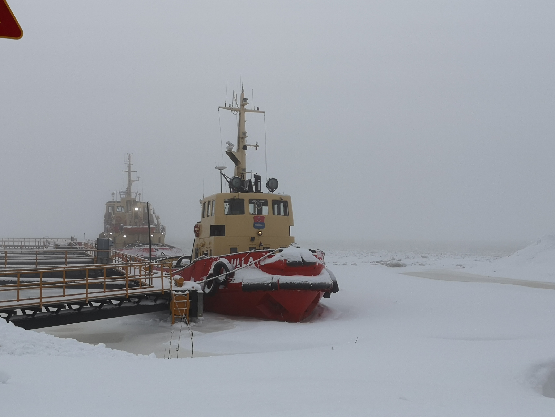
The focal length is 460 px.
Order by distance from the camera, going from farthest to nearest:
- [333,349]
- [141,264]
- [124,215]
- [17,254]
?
[124,215] > [17,254] > [141,264] > [333,349]

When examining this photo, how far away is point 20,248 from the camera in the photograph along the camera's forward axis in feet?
130

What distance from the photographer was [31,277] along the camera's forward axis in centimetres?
2512

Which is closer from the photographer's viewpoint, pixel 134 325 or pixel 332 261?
pixel 134 325

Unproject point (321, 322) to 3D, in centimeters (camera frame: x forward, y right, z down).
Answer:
(1271, 121, 312)

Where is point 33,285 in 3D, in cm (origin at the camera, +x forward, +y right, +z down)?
(1292, -679, 214)

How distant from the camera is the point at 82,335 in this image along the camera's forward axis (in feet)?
40.5

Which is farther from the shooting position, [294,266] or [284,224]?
[284,224]

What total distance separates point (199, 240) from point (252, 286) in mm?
5033

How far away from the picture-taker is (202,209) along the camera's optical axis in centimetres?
1746

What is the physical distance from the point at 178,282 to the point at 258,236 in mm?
3196

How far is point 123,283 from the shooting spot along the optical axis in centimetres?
1994

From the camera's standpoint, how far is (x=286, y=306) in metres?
12.8

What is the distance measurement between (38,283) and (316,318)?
7543 mm

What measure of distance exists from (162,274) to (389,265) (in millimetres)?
29699

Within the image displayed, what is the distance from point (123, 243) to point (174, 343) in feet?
93.4

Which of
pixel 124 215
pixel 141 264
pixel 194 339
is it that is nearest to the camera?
pixel 194 339

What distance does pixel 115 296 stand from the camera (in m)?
12.3

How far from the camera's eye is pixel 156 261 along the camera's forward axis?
1629cm

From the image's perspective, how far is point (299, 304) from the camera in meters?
12.8

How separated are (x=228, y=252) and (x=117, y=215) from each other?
29.2 metres

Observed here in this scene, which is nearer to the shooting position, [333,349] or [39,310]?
[333,349]

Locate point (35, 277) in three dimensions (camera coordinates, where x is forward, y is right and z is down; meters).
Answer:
(24.90, -12.93, 3.69)
